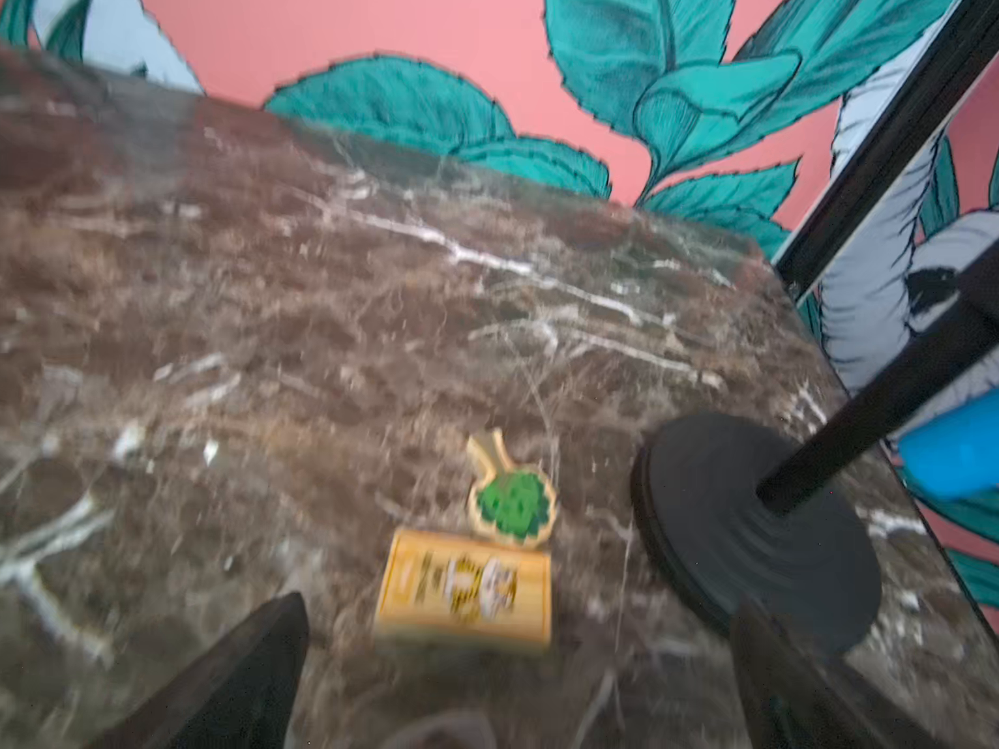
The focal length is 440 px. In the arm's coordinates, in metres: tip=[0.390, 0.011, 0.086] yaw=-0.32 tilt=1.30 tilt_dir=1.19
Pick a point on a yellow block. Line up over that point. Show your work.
Yellow block: pixel (465, 590)
Spot straight below the gripper: (469, 708)
Gap right in the image ≈ -0.006 m
Gap up in the image ≈ 0.028 m
Image right, in the arm's axes = (cos(yaw), sin(yaw)) = (cos(-0.32), sin(-0.32)) = (0.949, -0.315)
Image up, in the arm's axes = (-sin(yaw), cos(yaw)) = (0.315, 0.949)
Move = gap right · image right + gap up · image up = -0.006 · (0.949, -0.315) + 0.028 · (0.315, 0.949) = (0.003, 0.028) m
Goal = tip + move = (0.390, 0.011) + (0.003, 0.028) = (0.393, 0.039) m
Length of the move = √(0.003² + 0.028²) = 0.028 m
Lined up already (within 0.02 m)? 0.028 ≥ 0.02, so no
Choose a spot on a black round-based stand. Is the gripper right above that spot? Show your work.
Black round-based stand: pixel (755, 543)
Spot straight below the gripper: (469, 708)
Gap right in the image ≈ 0.123 m
Gap up in the image ≈ 0.061 m
Image right, in the arm's axes = (cos(yaw), sin(yaw)) = (cos(-0.32), sin(-0.32)) = (0.949, -0.315)
Image up, in the arm's axes = (-sin(yaw), cos(yaw)) = (0.315, 0.949)
Move = gap right · image right + gap up · image up = 0.123 · (0.949, -0.315) + 0.061 · (0.315, 0.949) = (0.136, 0.019) m
Goal = tip + move = (0.390, 0.011) + (0.136, 0.019) = (0.526, 0.030) m
Length of the move = √(0.136² + 0.019²) = 0.137 m
Lined up (within 0.02 m)? 0.137 ≥ 0.02, so no
